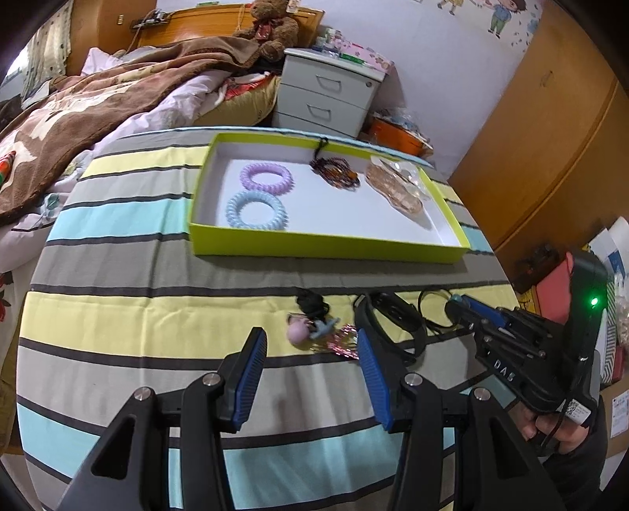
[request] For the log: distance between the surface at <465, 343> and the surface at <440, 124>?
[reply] Somewhere around 1407 mm.
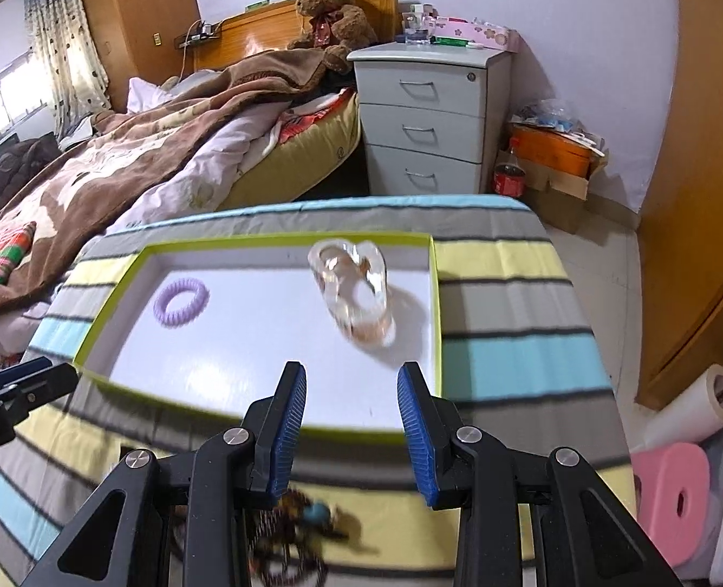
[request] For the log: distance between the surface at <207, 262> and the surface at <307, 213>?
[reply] Somewhere around 116 mm.
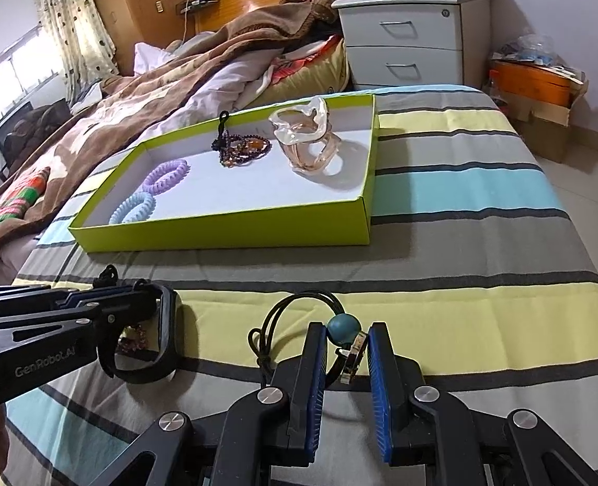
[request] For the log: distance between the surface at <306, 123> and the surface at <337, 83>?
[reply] Somewhere around 855 mm.
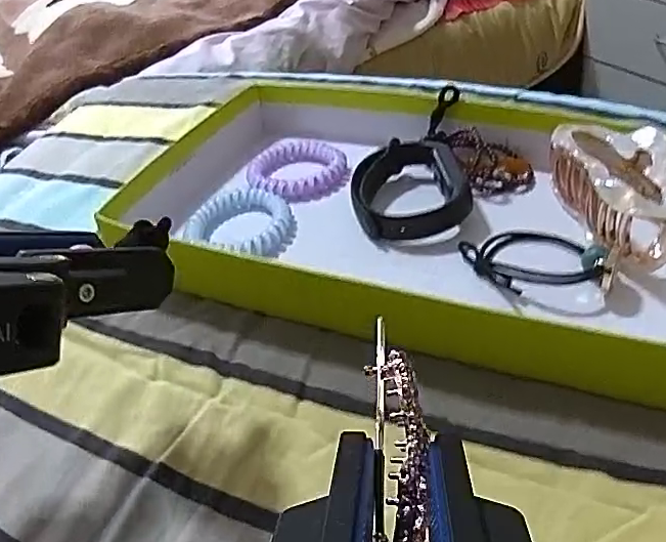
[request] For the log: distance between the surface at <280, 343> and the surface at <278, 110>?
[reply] Somewhere around 182 mm.
